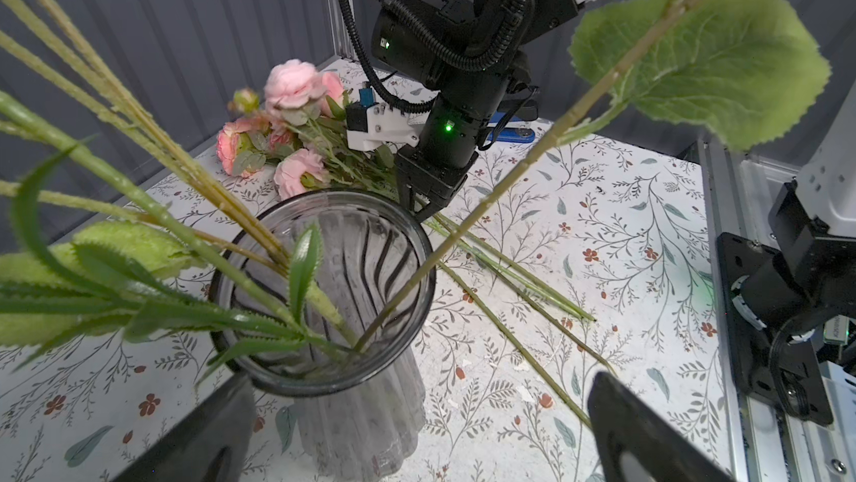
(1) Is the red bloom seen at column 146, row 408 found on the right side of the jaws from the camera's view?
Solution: no
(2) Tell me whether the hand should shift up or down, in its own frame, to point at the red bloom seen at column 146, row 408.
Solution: For pointing at the red bloom seen at column 146, row 408, the required vertical shift in the gripper frame is down.
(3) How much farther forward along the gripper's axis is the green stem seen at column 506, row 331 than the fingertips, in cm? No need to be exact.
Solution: The forward offset of the green stem seen at column 506, row 331 from the gripper's fingertips along the gripper's axis is 19 centimetres.
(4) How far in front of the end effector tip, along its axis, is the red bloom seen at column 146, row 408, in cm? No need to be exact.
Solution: The along-axis distance from the fingertips to the red bloom seen at column 146, row 408 works out to 13 centimetres.
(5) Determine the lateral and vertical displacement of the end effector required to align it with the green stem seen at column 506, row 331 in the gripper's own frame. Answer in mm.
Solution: The in-plane displacement from the gripper axis to the green stem seen at column 506, row 331 amounts to 90 millimetres right and 189 millimetres down.
